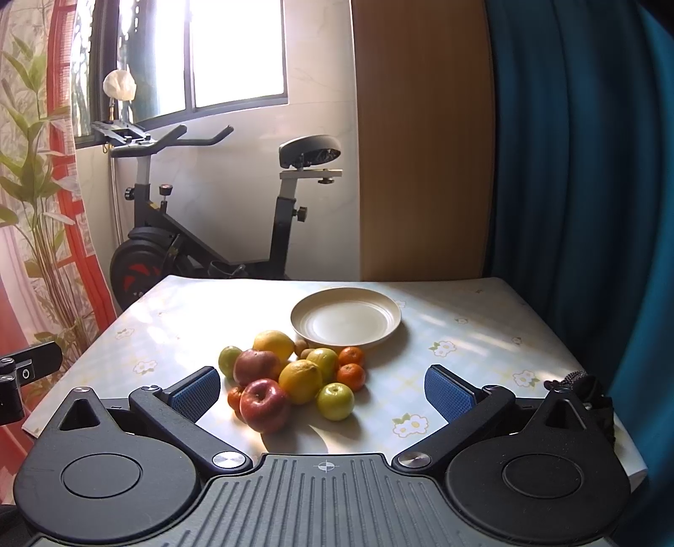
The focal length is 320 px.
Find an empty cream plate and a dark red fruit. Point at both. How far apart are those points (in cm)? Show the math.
Empty cream plate: at (346, 318), depth: about 57.9 cm
Dark red fruit: at (255, 366), depth: about 39.4 cm
Offset in the image plane: about 13.9 cm
Depth offset = 57.9 - 39.4 = 18.5 cm
Straight-line distance = sqrt(offset in the image plane^2 + depth offset^2) = sqrt(13.9^2 + 18.5^2) = 23.1 cm
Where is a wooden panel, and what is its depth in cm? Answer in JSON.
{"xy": [421, 147], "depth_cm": 60.0}
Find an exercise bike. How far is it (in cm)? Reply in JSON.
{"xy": [187, 237], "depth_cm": 108.8}
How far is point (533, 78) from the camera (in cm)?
43.1
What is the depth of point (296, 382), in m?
0.374
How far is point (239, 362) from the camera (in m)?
0.400
